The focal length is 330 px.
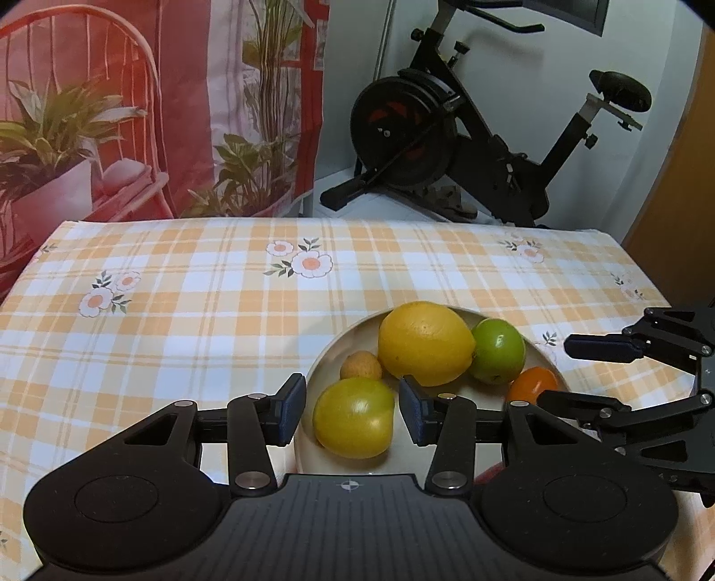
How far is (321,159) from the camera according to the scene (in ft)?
4.553

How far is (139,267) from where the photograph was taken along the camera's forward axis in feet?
0.931

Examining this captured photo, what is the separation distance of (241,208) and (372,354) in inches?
24.85

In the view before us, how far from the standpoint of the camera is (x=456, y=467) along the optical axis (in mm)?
63

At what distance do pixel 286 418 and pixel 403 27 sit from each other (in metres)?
1.645

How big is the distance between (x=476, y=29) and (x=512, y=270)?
4.178ft

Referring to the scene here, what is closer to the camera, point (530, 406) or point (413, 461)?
point (530, 406)

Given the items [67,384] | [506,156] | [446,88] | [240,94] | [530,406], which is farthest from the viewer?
[446,88]

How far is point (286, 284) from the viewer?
288mm

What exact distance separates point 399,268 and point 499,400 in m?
0.157

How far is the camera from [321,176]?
1435mm

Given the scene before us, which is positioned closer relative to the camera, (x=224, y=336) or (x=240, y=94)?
(x=224, y=336)

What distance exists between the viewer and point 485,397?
223 mm

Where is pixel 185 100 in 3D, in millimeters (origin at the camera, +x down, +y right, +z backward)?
(-353, -288, -455)

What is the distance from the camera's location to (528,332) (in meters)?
0.277

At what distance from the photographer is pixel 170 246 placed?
308mm

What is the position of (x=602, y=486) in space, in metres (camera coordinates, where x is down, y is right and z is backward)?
(0.038, 0.052, -0.046)

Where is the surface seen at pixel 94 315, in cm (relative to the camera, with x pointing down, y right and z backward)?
(1.1, -22.7, -23.5)

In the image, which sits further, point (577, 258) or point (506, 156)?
point (506, 156)

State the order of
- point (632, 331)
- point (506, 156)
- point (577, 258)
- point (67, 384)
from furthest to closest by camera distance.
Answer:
1. point (506, 156)
2. point (577, 258)
3. point (67, 384)
4. point (632, 331)

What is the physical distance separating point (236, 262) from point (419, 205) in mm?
1191

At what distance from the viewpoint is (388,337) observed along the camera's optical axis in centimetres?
20.3
